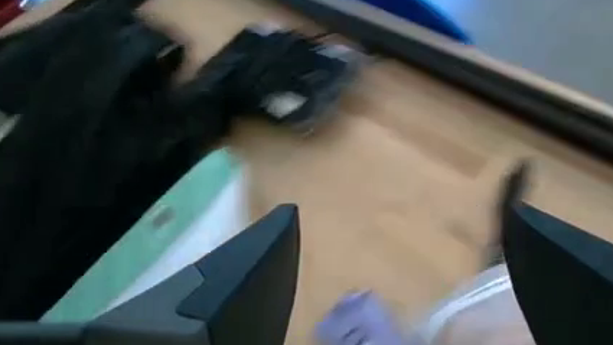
[request] Checking: how far is the surface at (84, 155) from my camera right now?
[reply] 346 mm
[request] Order the surface at (111, 169) and the surface at (325, 250) by distance to the camera: which is closest?
[reply] The surface at (325, 250)
[request] What depth would a depth sensor at the camera report for the surface at (258, 273)?
[reply] 76 mm
